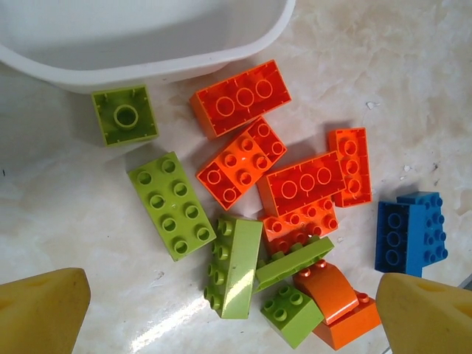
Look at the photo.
Query: From the camera's spot, on which side of the lime green brick @ <293, 315> should I tell someone to look for the lime-green brick @ <123, 110>, left or right?
Result: left
Query: Sweeping upward from the bottom border of the picture, would the lime green brick @ <293, 315> be reached before the lime-green brick @ <123, 110>?
Result: yes
Query: From the camera's view, which side of the lime green brick @ <293, 315>, right or left, is farther from the gripper?
Result: right
Query: Turn this picture through a full turn: is the lime green lego @ <164, 189> then on the left or right of it?
Result: left
Query: Looking from the bottom of the picture upward, is the lime green lego @ <164, 189> seen later than the lime green brick @ <293, 315>?
Result: yes
